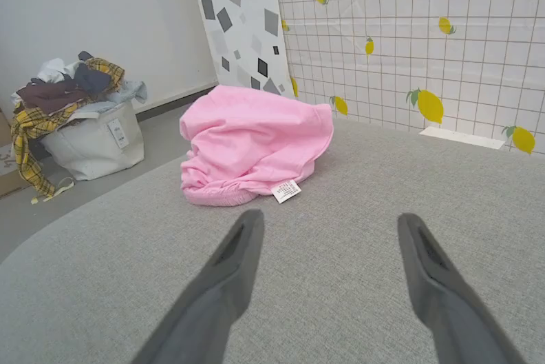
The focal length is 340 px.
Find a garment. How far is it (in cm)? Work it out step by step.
Pixel: (258, 133)
Edges: (192, 145), (327, 145)
Apparent span = 327 - 192 = 135 px
Physical span: about 14.7 cm
Distance = focal length * physical span / apparent span = 340 * 14.7 / 135 = 37.0 cm
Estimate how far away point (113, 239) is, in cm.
36.2
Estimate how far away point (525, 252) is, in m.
0.255
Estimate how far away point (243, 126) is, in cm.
34.7
